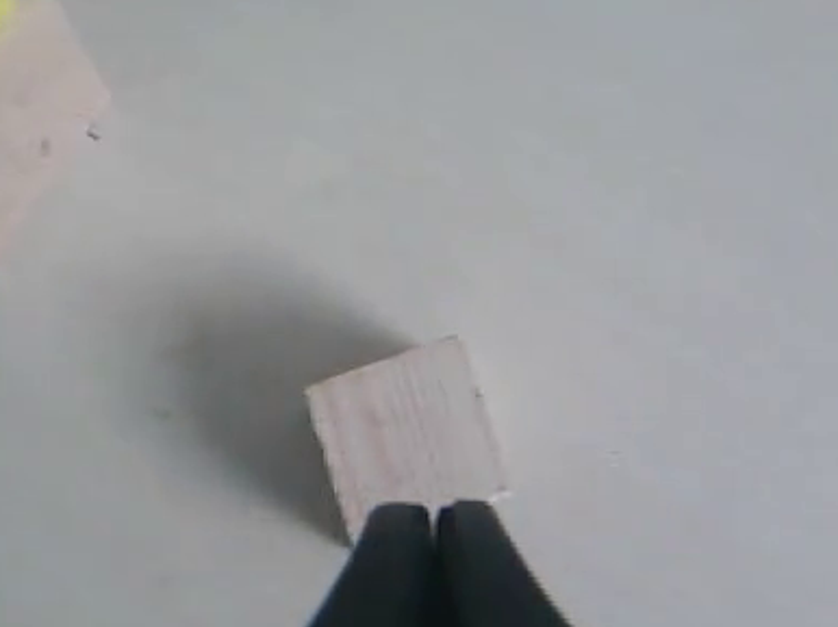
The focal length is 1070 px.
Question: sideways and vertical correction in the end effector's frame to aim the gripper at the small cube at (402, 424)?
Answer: left 5mm, down 73mm

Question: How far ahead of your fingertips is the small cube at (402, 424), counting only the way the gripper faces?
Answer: 177mm

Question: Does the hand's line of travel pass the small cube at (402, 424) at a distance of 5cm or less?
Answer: no

